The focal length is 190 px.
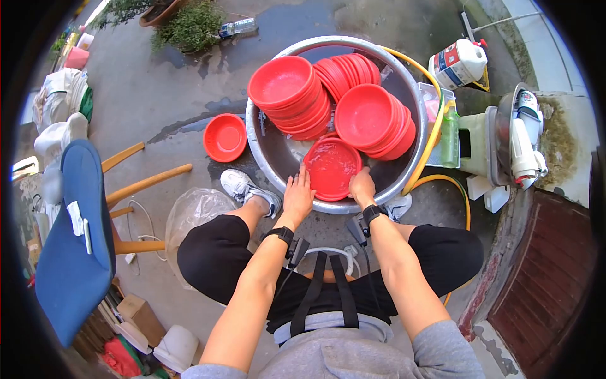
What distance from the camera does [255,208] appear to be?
56.7cm

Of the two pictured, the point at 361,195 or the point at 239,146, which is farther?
the point at 239,146

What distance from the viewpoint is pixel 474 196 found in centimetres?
65.9

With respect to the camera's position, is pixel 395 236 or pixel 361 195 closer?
pixel 395 236

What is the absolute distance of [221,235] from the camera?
334 mm

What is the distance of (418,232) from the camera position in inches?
17.13

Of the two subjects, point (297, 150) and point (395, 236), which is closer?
point (395, 236)

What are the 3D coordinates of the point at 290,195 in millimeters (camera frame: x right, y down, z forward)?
(-48, 1, 516)

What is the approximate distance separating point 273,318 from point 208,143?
61.2 cm

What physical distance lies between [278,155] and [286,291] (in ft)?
1.25

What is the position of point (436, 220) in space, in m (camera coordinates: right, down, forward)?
(0.564, 0.108, 0.717)

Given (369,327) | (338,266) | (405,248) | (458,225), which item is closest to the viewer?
(405,248)

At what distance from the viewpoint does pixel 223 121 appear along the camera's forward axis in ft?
2.03

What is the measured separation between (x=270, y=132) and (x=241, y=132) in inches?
7.23

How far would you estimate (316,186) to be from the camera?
0.58 meters

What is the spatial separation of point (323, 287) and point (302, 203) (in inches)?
8.98

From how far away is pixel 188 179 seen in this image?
708mm

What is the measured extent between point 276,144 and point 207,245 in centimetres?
35.8

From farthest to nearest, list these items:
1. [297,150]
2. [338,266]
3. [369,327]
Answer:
[297,150] > [338,266] > [369,327]

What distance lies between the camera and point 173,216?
614 mm

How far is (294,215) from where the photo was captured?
45.8 centimetres

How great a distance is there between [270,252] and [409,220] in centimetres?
62.5

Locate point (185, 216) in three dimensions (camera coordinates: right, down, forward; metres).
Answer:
(-0.488, 0.084, 0.663)
